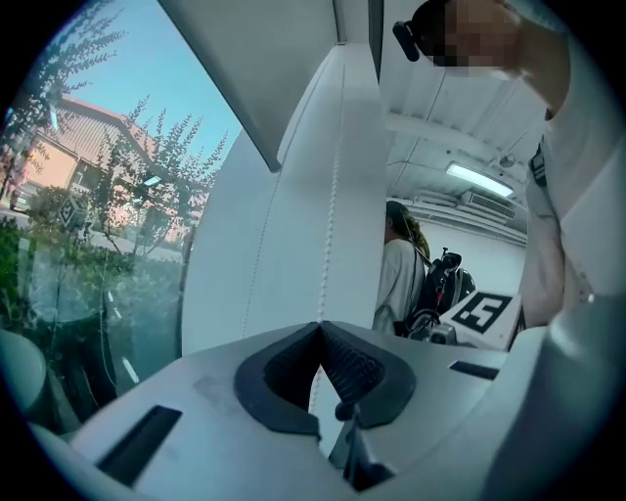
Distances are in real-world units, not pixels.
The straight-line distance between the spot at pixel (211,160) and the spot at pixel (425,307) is 3.161 metres.
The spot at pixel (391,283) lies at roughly 0.518 metres from the camera.
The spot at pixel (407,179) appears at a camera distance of 1.969 metres.
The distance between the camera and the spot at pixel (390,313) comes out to 0.528 metres.
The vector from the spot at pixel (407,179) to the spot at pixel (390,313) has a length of 2.297 metres.
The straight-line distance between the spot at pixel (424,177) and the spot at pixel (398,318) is 2.291 metres.
